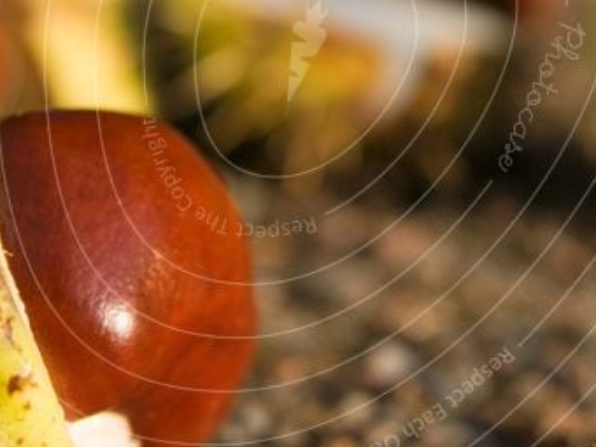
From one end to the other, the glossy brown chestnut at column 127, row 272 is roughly 3.6 centimeters.
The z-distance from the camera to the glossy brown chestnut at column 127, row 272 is 21.4 centimeters.
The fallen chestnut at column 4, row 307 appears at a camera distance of 20.3 centimeters.
